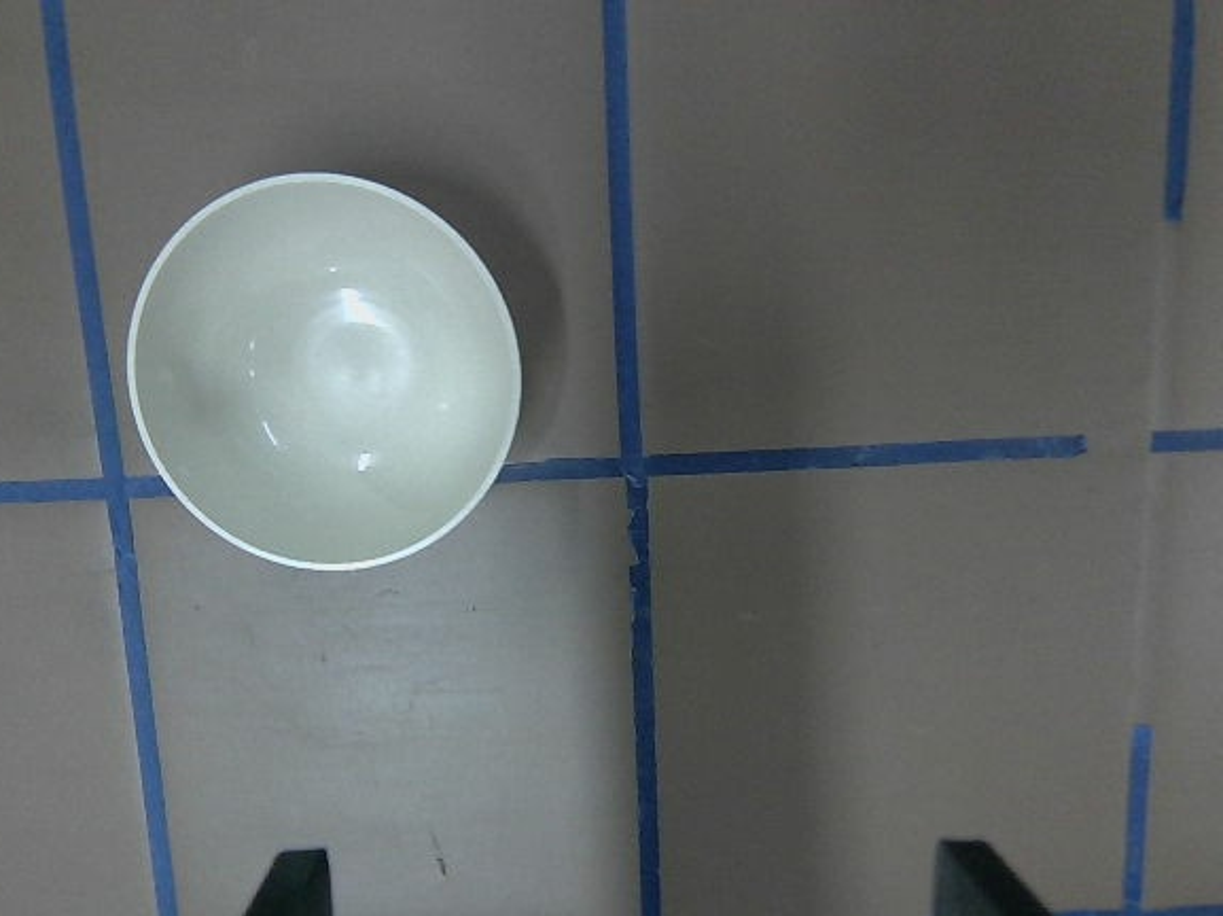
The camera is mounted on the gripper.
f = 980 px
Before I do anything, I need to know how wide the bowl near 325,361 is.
0.151 metres
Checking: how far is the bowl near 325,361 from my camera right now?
0.444 metres
